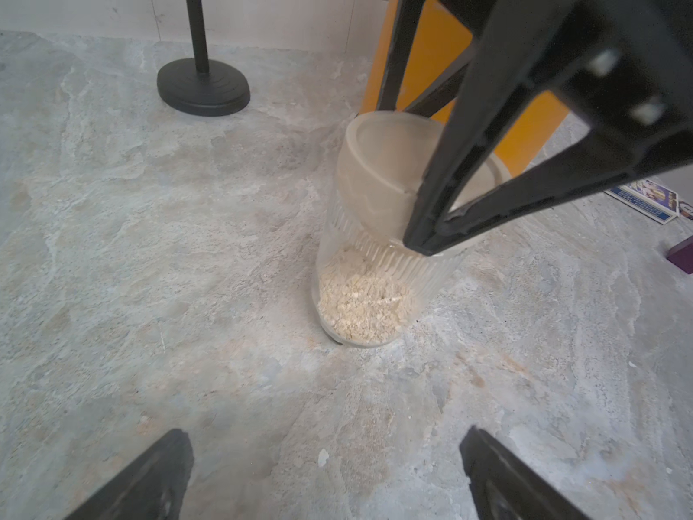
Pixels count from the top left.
(1) I want to know how far point (510, 27) is from the camera.
Solution: 67 millimetres
(2) Depth to point (357, 402), please.
Solution: 197 millimetres
(3) What is the depth value of point (516, 47)?
Solution: 65 millimetres
(4) Distance of point (330, 461) relative to point (424, 182)?
Solution: 161 millimetres
(5) Estimate the camera's range to point (424, 182).
Solution: 101 millimetres
